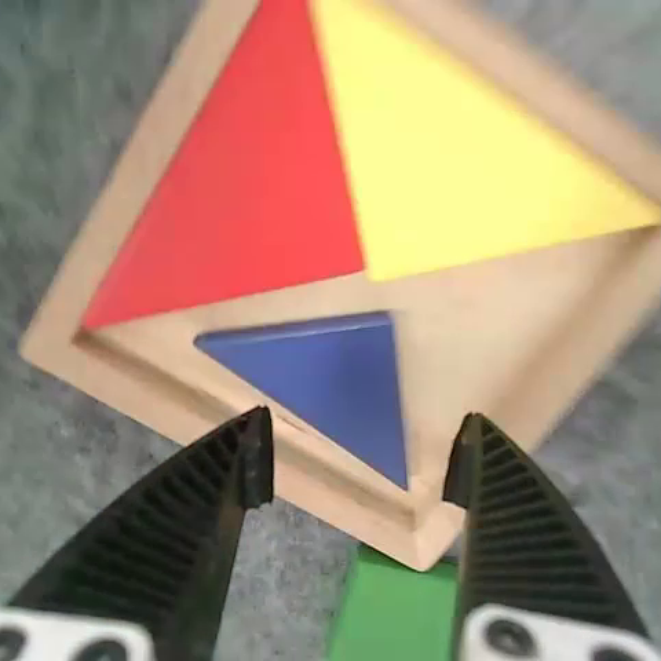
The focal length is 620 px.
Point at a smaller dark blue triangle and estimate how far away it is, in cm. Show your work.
Location: (329, 371)
Edge pixels: (299, 416), (370, 312)
Apparent size = sqrt((370 - 299)**2 + (416 - 312)**2) = 126 px
Real size ~ 3.4 cm
Depth = focal length * real size / apparent size = 620 * 3.4 / 126 = 16.7 cm
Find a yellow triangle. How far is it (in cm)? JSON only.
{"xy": [462, 178], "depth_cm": 14.9}
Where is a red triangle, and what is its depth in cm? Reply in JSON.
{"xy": [247, 214], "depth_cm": 14.8}
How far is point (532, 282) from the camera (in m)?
0.158
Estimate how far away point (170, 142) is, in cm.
14.5
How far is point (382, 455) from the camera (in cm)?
17.2
